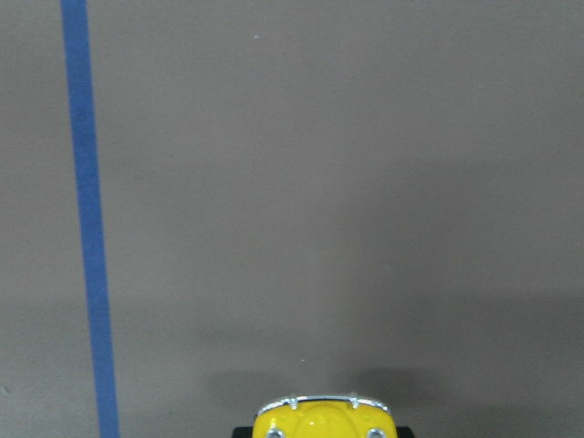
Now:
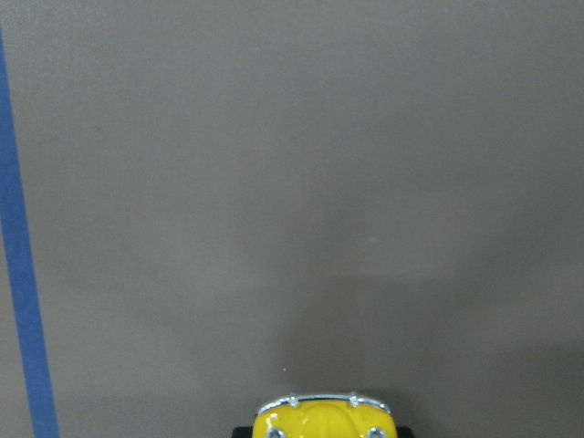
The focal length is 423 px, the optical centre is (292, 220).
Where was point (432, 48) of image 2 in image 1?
[447, 126]
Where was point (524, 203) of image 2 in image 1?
[499, 260]
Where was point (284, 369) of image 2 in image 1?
[287, 371]
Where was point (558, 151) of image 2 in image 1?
[534, 222]
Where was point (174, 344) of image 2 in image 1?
[199, 345]
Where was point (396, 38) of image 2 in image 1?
[418, 114]
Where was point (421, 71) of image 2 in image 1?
[434, 144]
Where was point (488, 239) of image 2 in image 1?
[466, 285]
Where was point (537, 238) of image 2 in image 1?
[504, 288]
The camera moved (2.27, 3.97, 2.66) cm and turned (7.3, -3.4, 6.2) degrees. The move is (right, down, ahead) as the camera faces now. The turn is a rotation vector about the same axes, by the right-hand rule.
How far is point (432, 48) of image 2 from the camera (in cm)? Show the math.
Match in image 1: (447, 126)
Lens distortion: small
Corrected for the turn = (447, 126) rotated by (-7.3, 3.4, -6.2) degrees = (464, 162)
Parallax in y = 162 - 48 = 114 px
Pixels from centre = 162 - 220 = -58 px
Depth = (focal length * move down - pixels from centre * move ahead) / parallax = (423 * 3.97 - (-58) * 2.66) / 114 = (1679.31 - (-154.28)) / 114 = 1833.59 / 114 = 16.1 cm
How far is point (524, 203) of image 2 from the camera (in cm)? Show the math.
Match in image 1: (499, 260)
Lens distortion: small
Corrected for the turn = (499, 260) rotated by (-7.3, 3.4, -6.2) degrees = (541, 292)
Parallax in y = 292 - 203 = 89 px
Pixels from centre = 292 - 220 = 72 px
Depth = (focal length * move down - pixels from centre * move ahead) / parallax = (423 * 3.97 - 72 * 2.66) / 89 = (1679.31 - 191.52) / 89 = 1487.79 / 89 = 16.7 cm
